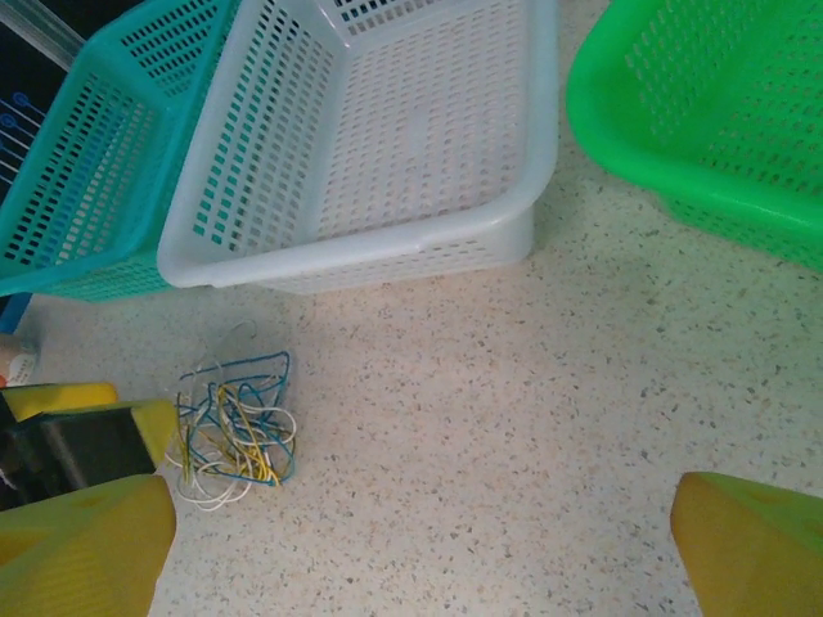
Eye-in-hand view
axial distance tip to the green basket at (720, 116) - 0.241 meters
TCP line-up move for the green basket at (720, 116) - 0.175 meters to the right; 0.047 meters up
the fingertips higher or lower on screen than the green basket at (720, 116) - lower
